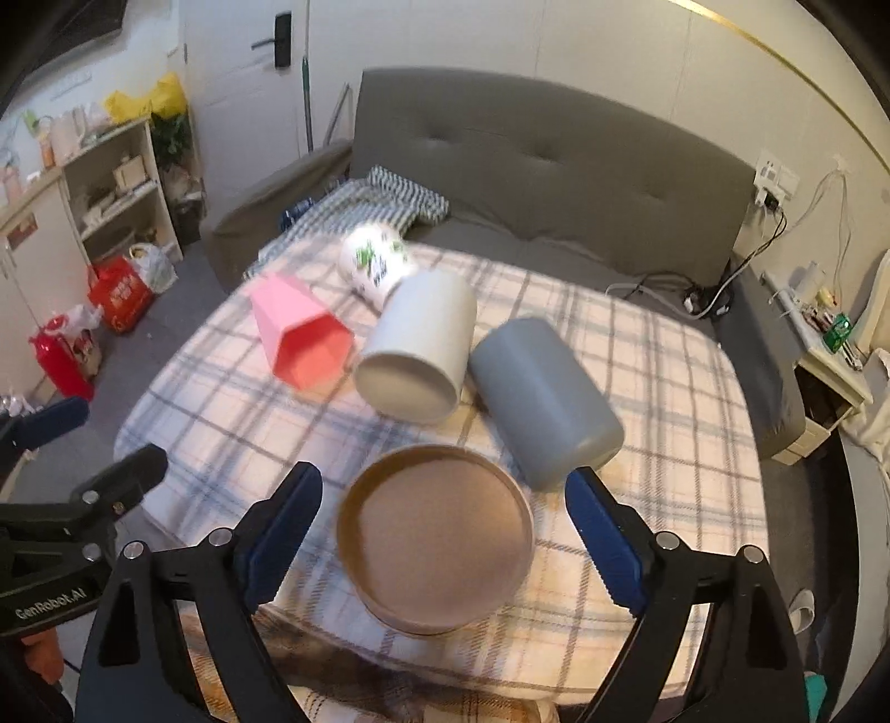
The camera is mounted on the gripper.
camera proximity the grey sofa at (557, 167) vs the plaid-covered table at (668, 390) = plaid-covered table
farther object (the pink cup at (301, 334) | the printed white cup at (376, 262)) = printed white cup
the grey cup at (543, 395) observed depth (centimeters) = 19
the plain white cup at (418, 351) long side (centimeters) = 12
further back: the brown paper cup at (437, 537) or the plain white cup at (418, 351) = plain white cup
